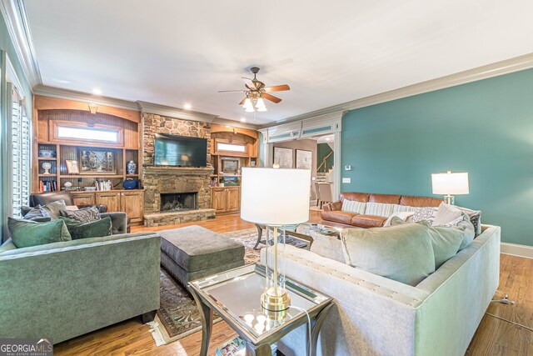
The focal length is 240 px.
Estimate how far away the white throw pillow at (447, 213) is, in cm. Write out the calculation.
Edge pixels: (434, 214), (462, 214)
True span ≈ 27.0 cm
Span in the image = 462 - 434 = 28 px
Distance from the camera = focal length * true span / span in the image = 240 * 27.0 / 28 = 231.4 cm
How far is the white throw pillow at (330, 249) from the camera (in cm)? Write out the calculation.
Edge pixels: (309, 248), (346, 260)
True span ≈ 24.3 cm
Span in the image = sqrt((346 - 309)^2 + (260 - 248)^2) = 39 px
Distance from the camera = focal length * true span / span in the image = 240 * 24.3 / 39 = 149.5 cm
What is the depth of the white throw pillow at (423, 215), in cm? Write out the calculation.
Edge pixels: (412, 215), (435, 215)
True span ≈ 31.5 cm
Span in the image = 435 - 412 = 23 px
Distance from the camera = focal length * true span / span in the image = 240 * 31.5 / 23 = 328.7 cm
